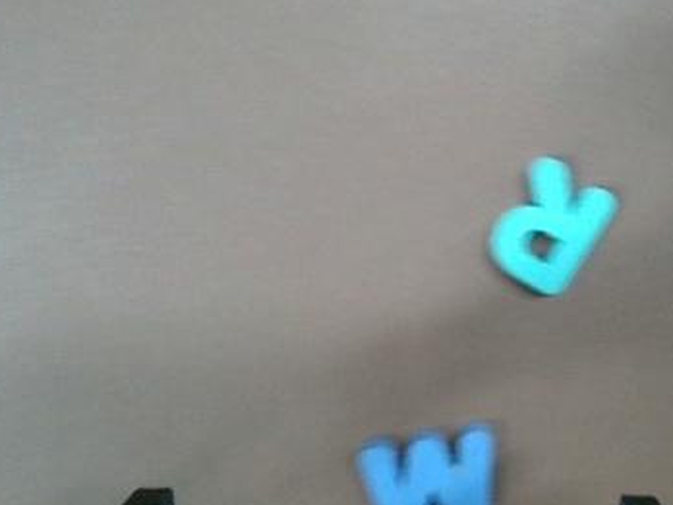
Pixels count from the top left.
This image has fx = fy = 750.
point (29,420) z-depth = 0.231 m.
point (111,76) z-depth = 0.215 m.
point (590,175) z-depth = 0.209 m.
point (644,436) z-depth = 0.219 m.
